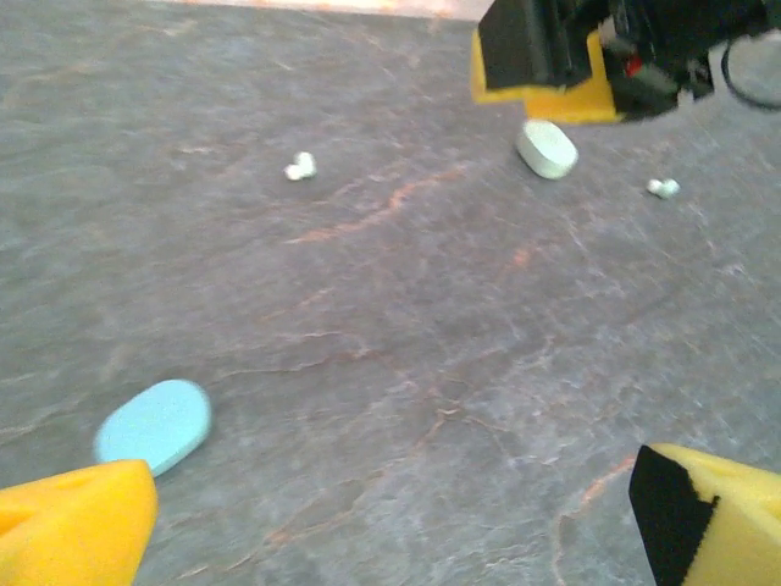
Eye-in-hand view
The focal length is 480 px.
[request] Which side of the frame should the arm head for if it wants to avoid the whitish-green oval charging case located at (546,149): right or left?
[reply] left
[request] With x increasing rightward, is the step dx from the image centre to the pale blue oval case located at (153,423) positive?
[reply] no
